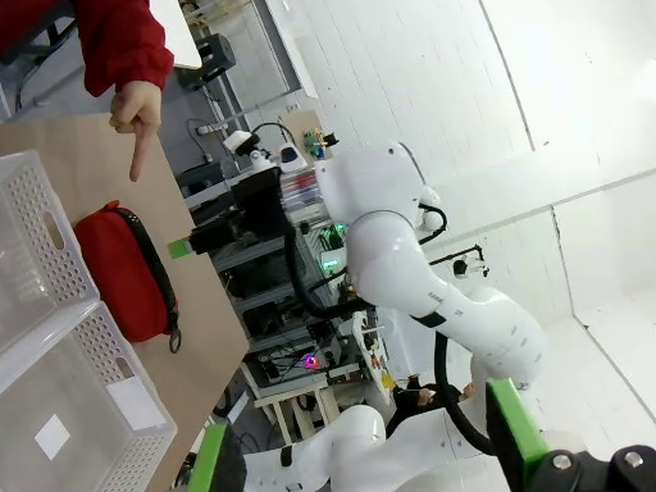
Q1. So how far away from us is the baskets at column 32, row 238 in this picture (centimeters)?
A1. approx. 52.1 centimeters

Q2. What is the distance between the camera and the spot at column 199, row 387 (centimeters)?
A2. approx. 81.2 centimeters

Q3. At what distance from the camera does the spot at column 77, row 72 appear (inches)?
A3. approx. 42.5 inches

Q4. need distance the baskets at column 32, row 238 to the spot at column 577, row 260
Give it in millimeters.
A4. approx. 4331 millimeters

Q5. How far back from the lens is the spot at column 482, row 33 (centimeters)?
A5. approx. 348.8 centimeters

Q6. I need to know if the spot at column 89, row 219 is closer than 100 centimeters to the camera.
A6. yes

